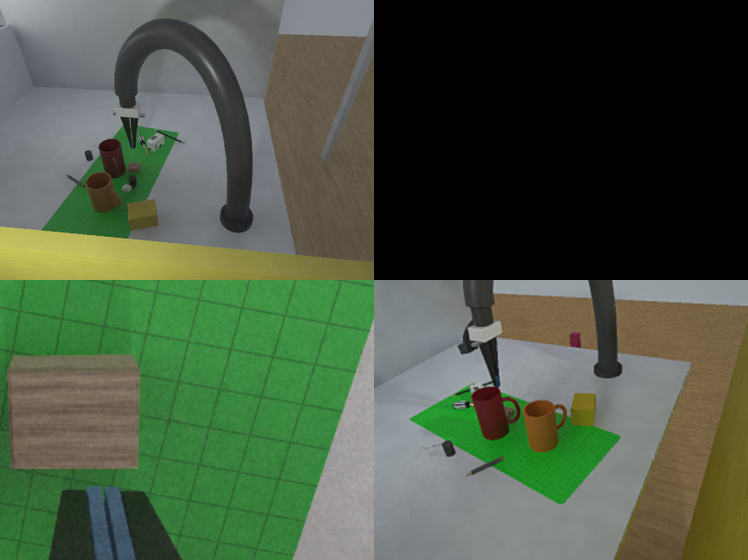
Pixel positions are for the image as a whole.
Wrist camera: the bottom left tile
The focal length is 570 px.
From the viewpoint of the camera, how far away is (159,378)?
0.186 meters

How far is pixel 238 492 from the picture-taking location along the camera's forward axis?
20.6 centimetres

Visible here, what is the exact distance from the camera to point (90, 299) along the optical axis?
17.2 centimetres

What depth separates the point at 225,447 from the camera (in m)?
0.199

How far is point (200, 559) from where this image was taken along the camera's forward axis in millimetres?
213
